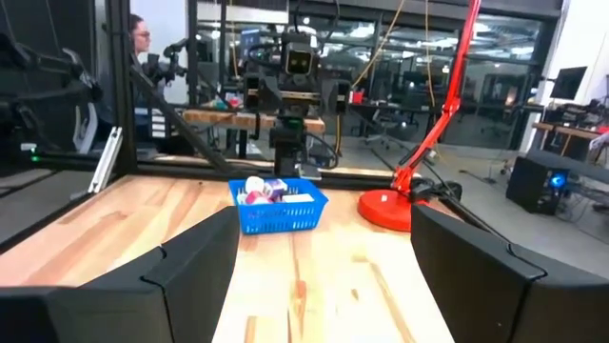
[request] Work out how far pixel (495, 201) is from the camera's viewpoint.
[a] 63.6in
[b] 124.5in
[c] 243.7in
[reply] b
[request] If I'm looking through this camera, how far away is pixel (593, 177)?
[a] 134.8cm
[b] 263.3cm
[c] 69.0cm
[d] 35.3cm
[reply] b
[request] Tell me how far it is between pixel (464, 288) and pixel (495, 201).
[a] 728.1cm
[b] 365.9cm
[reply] b
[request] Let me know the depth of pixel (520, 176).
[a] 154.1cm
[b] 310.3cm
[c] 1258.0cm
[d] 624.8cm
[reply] b
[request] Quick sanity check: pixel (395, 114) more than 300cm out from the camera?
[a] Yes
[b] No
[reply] a
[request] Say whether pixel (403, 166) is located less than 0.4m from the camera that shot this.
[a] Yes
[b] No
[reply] b
